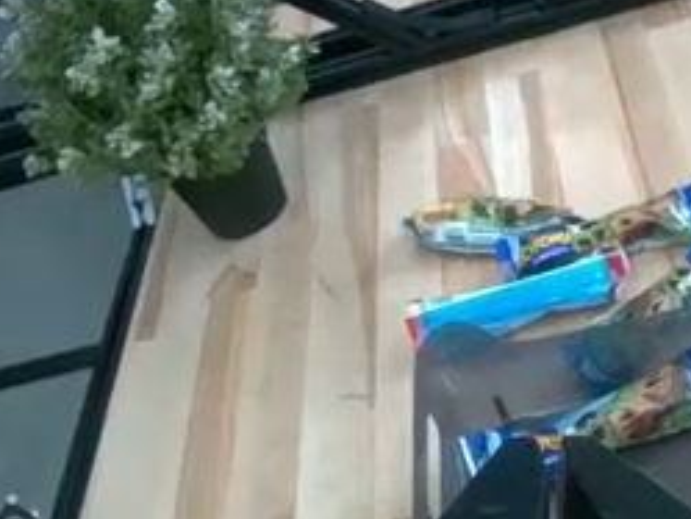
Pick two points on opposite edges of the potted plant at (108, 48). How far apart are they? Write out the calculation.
Real size ≈ 16.8 cm
Opposite edges: (13, 15), (283, 109)
Apparent size = √((283 - 13)² + (109 - 15)²) = 286 px
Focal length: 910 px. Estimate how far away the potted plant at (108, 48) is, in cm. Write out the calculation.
Distance = focal length · real size / apparent size = 910 · 16.8 / 286 = 53.5 cm
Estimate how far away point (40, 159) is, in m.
0.578
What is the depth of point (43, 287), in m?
2.125
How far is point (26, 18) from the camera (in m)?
0.539
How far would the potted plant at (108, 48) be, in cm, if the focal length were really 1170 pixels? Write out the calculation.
Distance = focal length · real size / apparent size = 1170 · 16.8 / 286 = 68.7 cm
